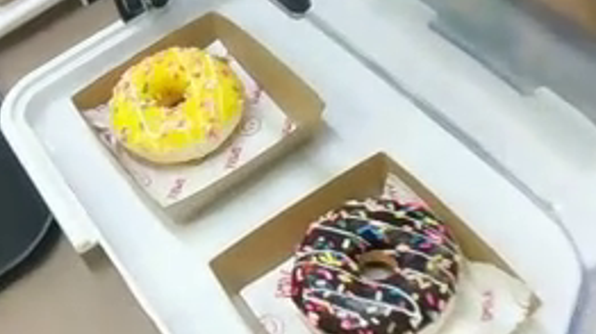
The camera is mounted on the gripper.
Operator: Which half of the photo should I crop off to remove the yellow-glazed donut, left or right?
Robot: left
Operator: To keep the yellow-glazed donut in the shot while discarding one half, right or left, which half goes?
Robot: right
